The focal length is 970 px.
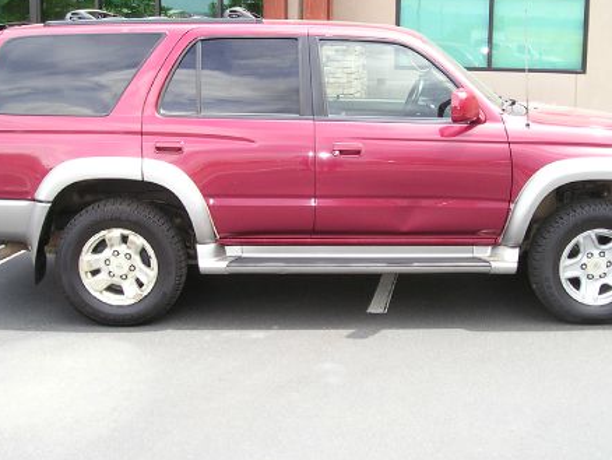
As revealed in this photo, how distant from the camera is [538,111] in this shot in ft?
21.3

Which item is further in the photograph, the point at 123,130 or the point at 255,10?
the point at 255,10

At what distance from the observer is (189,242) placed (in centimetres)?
628

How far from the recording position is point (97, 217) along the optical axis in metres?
5.91

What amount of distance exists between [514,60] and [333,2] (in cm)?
326

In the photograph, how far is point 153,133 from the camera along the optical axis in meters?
5.86

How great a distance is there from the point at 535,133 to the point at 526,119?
0.17 m

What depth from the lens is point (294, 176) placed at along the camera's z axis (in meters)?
5.84

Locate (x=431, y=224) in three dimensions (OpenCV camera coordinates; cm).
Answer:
(76, -3, 593)

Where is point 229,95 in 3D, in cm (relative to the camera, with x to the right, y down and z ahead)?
(-47, -83, 598)

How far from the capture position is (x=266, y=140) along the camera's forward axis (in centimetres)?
583

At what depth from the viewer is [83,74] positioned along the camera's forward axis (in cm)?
601

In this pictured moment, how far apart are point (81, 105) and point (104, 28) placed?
20.2 inches

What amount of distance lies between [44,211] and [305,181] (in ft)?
5.23

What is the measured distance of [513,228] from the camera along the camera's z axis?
591 cm

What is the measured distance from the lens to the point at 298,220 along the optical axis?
5.89m

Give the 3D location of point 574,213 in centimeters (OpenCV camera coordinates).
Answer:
(165, -10, 598)

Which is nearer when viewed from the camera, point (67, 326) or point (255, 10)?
point (67, 326)

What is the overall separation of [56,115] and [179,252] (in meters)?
1.13

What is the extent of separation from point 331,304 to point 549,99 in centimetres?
1088
